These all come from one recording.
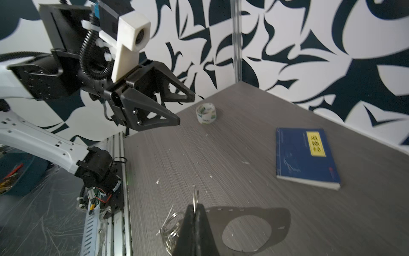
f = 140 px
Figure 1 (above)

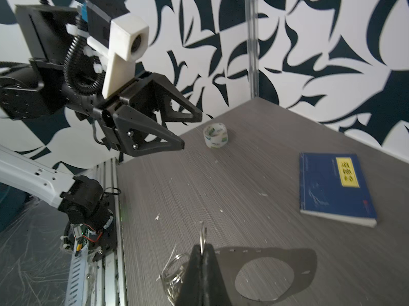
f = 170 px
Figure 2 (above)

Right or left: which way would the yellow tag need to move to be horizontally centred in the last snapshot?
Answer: left
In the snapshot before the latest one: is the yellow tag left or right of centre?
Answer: right
